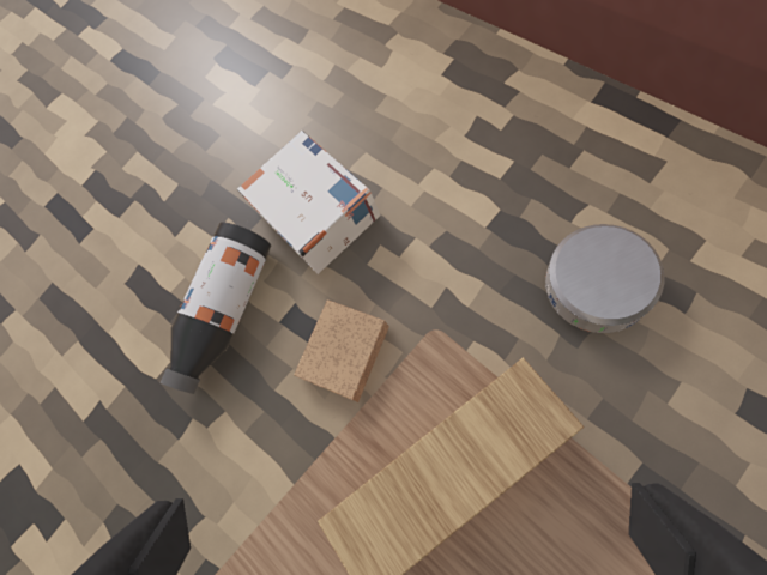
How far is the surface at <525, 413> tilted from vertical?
90 deg.
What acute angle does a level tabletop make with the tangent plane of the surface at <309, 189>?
0 deg.
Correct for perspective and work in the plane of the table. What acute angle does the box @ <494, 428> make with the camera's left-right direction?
37 deg.
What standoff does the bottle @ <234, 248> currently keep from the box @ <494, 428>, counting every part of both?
161 millimetres.
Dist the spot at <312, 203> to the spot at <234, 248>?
80 millimetres.
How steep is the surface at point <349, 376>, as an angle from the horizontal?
0 deg.
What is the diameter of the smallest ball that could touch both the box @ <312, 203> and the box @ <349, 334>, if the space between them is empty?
37 millimetres.
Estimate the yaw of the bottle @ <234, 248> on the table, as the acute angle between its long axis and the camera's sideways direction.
70 deg.
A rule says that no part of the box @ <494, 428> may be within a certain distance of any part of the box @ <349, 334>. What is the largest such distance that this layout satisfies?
62 millimetres.
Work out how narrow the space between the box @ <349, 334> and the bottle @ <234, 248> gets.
70 millimetres.
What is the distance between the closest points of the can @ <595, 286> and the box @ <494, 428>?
59 millimetres.
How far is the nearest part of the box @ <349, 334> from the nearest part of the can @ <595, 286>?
139 millimetres.
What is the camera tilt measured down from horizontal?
69 deg.
